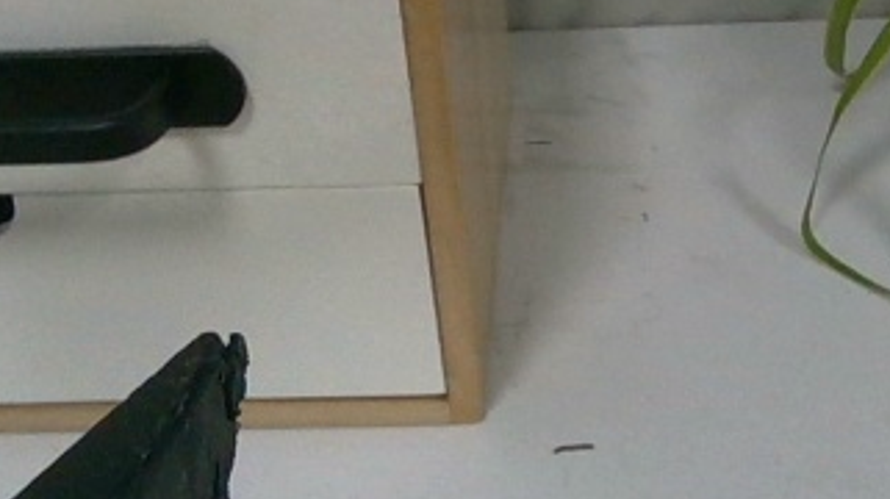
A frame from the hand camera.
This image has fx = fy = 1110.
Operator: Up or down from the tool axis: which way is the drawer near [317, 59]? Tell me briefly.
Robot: You'd move down.
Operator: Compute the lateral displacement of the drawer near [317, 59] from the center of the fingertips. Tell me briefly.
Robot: My estimate is 8cm to the left.
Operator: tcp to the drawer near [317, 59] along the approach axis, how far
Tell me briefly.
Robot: 22cm along the approach axis.
